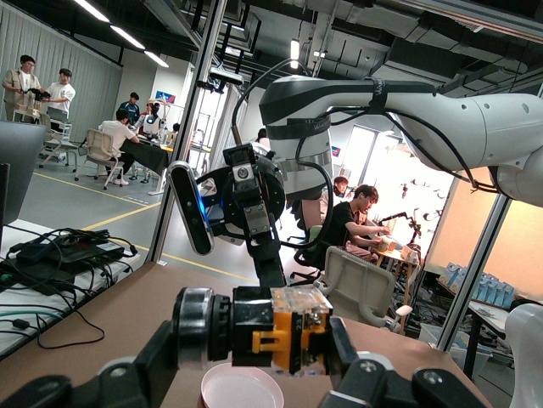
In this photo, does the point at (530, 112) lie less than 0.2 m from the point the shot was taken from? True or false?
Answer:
False.
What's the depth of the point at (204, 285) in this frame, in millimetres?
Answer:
About 1221 mm.
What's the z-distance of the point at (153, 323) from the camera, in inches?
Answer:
About 35.2 in.
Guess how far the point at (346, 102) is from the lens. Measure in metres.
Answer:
About 0.413 m.
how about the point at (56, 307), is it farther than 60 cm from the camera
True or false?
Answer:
True.
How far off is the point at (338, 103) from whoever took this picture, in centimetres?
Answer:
About 41.4 cm.
